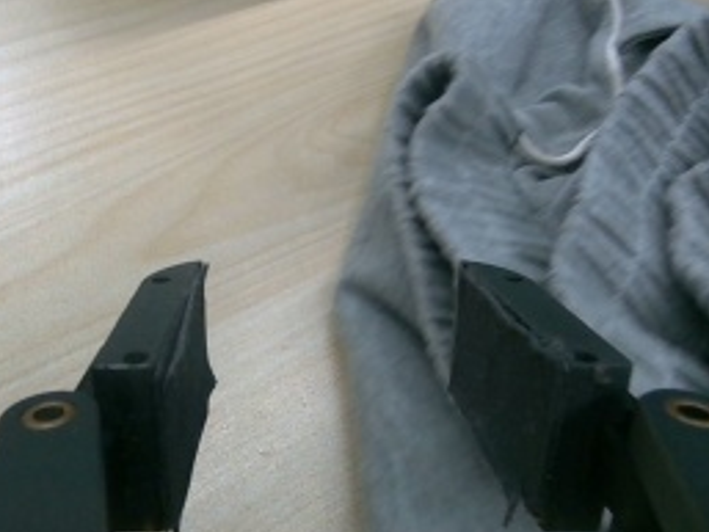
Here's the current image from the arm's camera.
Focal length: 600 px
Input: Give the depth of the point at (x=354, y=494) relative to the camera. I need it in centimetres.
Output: It's about 14.7 centimetres away.
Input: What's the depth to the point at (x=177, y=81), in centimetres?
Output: 22.8 centimetres from the camera.
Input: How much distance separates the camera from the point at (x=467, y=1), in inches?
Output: I'd say 9.9 inches.
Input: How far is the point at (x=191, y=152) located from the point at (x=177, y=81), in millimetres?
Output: Roughly 41 millimetres in a straight line.
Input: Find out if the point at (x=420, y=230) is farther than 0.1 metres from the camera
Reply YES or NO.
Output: YES
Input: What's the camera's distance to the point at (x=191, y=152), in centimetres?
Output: I'd say 20.6 centimetres.
